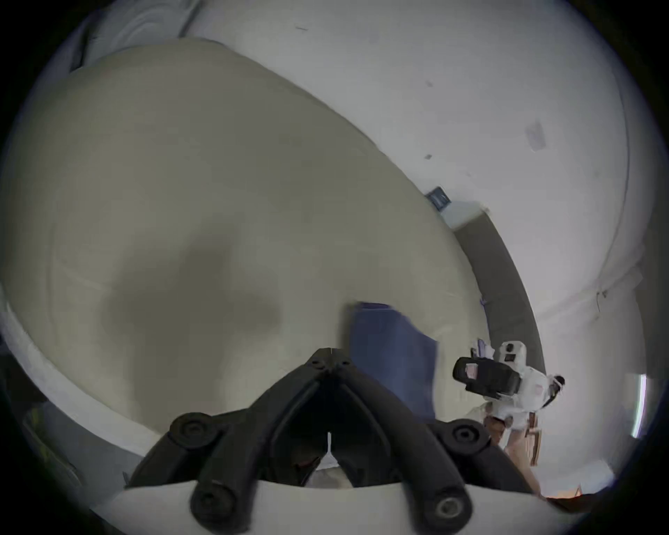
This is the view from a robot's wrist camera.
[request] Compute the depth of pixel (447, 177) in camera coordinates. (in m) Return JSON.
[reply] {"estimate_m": 1.058}
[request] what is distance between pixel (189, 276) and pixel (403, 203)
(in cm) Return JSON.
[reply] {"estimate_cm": 71.7}
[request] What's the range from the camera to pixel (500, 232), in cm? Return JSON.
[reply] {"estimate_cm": 130.7}
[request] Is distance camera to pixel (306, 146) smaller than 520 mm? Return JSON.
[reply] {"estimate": true}
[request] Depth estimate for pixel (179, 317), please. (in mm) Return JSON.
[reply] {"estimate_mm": 136}
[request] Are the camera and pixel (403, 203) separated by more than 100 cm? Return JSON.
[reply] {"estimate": false}
